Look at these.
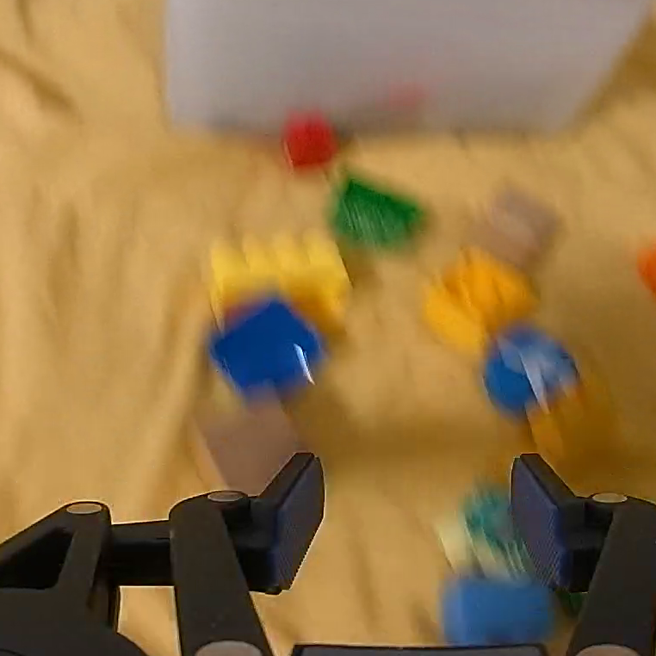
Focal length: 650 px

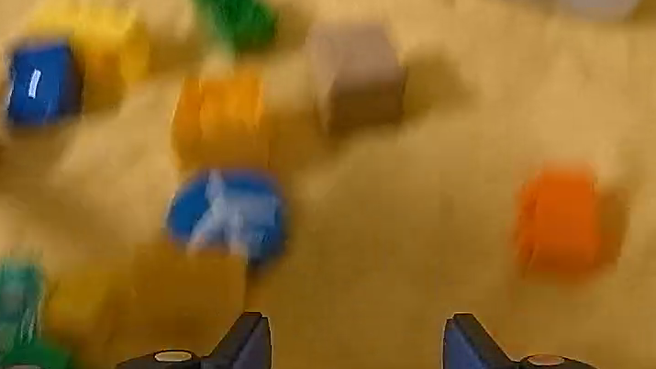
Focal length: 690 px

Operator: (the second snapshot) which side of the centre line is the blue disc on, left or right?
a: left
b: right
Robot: a
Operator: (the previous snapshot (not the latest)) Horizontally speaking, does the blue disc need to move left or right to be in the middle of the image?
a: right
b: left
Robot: b
